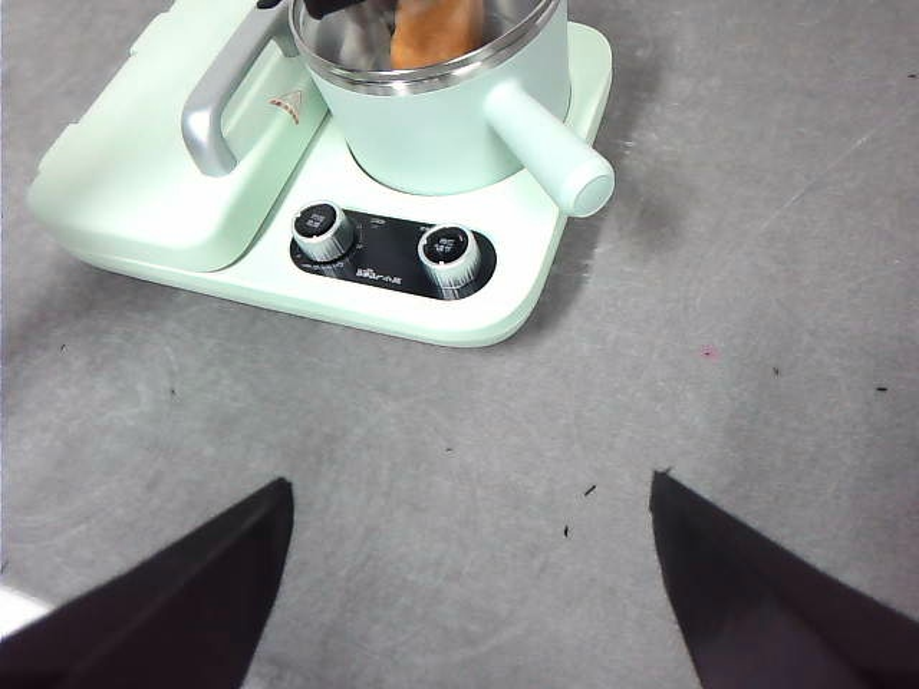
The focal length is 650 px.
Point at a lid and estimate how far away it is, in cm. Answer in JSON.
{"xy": [119, 190], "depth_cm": 41.8}
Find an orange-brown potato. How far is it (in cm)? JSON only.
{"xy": [435, 29], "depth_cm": 36.5}
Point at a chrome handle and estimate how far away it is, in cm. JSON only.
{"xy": [263, 27], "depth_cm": 40.8}
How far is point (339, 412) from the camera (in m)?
0.409
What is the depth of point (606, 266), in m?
0.423
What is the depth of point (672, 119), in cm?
47.1
